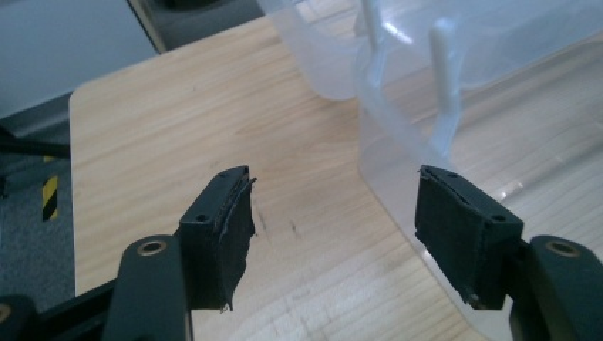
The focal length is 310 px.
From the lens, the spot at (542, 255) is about 6 centimetres away.
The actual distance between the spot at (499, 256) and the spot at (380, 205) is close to 18 centimetres.
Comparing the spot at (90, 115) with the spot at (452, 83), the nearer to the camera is the spot at (452, 83).
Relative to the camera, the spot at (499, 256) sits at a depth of 7 centimetres.
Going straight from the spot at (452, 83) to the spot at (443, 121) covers 2 centimetres.
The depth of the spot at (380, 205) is 25 centimetres.
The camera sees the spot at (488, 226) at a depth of 7 centimetres.
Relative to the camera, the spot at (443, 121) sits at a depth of 15 centimetres.
